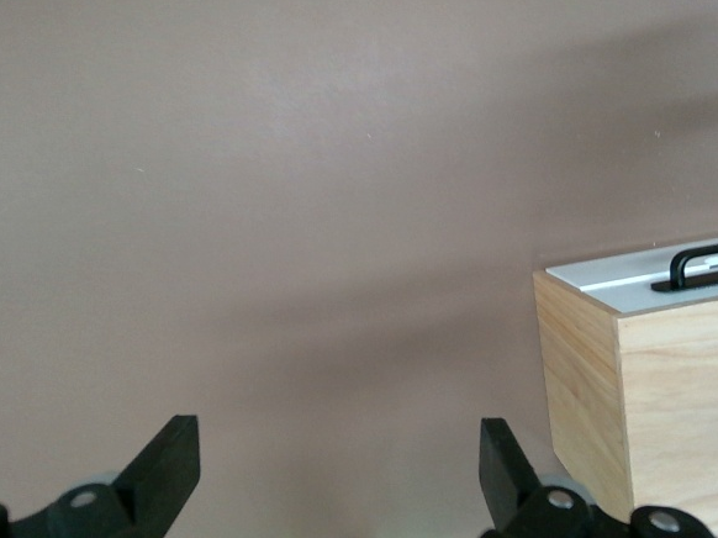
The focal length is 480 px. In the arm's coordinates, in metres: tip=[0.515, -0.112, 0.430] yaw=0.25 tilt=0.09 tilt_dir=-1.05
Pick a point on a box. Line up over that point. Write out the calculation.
Box: at (654, 372)
Going straight down, the gripper lands at: (354, 236)
Error right in the picture ~ 0.260 m
Error up in the picture ~ -0.093 m
Picture right, in the arm's axes = (cos(yaw), sin(yaw)) = (cos(0.25), sin(0.25)) = (0.969, 0.247)
Picture up, in the arm's axes = (-sin(yaw), cos(yaw)) = (-0.247, 0.969)
Move = error right * picture right + error up * picture up = 0.260 * (0.969, 0.247) + (-0.093) * (-0.247, 0.969) = (0.275, -0.026) m
Goal = tip + move = (0.515, -0.112) + (0.275, -0.026) = (0.790, -0.138) m
Length of the move = sqrt(0.275**2 + (-0.026)**2) = 0.276 m
Lined up to begin with (within 0.02 m)? 0.276 >= 0.02, so no
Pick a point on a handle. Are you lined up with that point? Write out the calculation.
Handle: at (676, 284)
Going straight down, the gripper lands at: (354, 236)
Error right in the picture ~ 0.304 m
Error up in the picture ~ -0.028 m
Picture right, in the arm's axes = (cos(yaw), sin(yaw)) = (cos(0.25), sin(0.25)) = (0.969, 0.247)
Picture up, in the arm's axes = (-sin(yaw), cos(yaw)) = (-0.247, 0.969)
Move = error right * picture right + error up * picture up = 0.304 * (0.969, 0.247) + (-0.028) * (-0.247, 0.969) = (0.301, 0.048) m
Goal = tip + move = (0.515, -0.112) + (0.301, 0.048) = (0.816, -0.064) m
Length of the move = sqrt(0.301**2 + 0.048**2) = 0.305 m
Lined up (within 0.02 m)? 0.305 >= 0.02, so no
